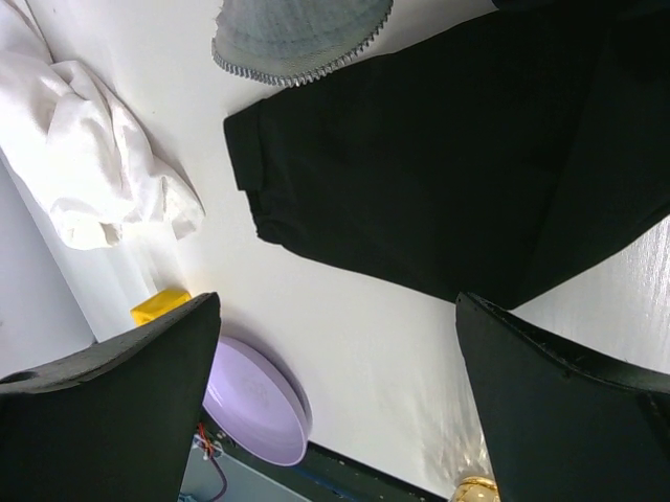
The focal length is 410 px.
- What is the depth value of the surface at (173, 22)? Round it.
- Somewhere near 32 centimetres.
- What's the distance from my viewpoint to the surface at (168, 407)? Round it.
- The camera is 10 centimetres from the surface at (168, 407).
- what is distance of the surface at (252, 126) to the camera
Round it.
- Somewhere near 31 centimetres.
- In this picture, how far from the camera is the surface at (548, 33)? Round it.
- Its depth is about 18 centimetres.
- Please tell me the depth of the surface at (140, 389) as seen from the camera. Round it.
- About 9 centimetres.
